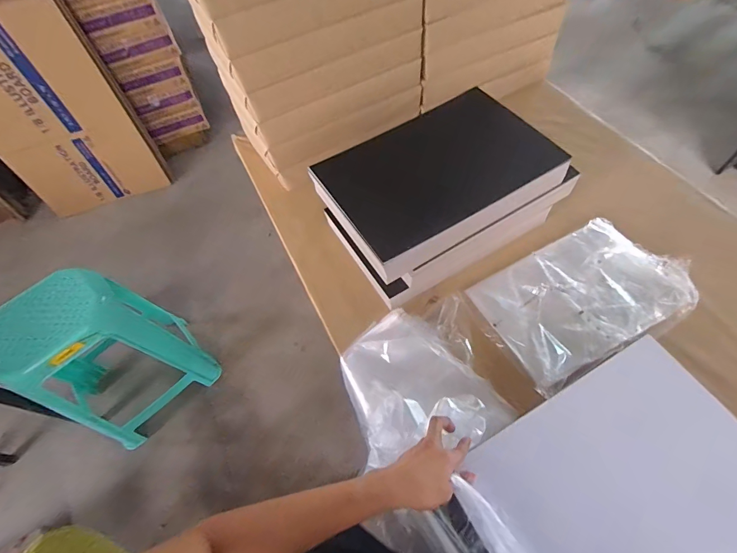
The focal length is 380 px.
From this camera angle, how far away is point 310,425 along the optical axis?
163.5 centimetres

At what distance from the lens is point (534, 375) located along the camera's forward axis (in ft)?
2.061

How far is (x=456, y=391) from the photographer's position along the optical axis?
2.043 feet

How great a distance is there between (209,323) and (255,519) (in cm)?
167.4

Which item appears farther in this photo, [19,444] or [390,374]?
[19,444]

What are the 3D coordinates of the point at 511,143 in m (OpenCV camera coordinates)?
(0.301, -0.278, 0.792)

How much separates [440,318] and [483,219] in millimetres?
196

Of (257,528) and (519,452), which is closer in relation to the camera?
(257,528)

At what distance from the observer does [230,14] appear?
0.604 m

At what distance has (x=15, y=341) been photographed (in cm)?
112.1

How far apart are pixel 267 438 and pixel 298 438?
14.1cm

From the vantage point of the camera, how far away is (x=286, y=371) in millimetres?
1782

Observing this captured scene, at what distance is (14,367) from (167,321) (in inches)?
26.71

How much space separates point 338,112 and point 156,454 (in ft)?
5.147

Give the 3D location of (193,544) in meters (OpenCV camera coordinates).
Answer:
(-0.161, 0.246, 0.351)

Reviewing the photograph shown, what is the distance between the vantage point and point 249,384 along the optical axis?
5.778 feet

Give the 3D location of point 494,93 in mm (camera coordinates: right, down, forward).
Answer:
(346, -502, 1035)

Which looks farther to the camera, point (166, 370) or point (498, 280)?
point (166, 370)

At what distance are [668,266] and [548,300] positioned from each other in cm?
23.3

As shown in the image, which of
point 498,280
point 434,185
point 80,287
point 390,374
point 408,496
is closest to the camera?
point 408,496

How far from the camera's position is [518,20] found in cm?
90.1

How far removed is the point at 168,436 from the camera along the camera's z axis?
165.6cm

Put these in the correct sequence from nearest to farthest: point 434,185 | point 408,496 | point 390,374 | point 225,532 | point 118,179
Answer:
point 225,532
point 408,496
point 390,374
point 434,185
point 118,179
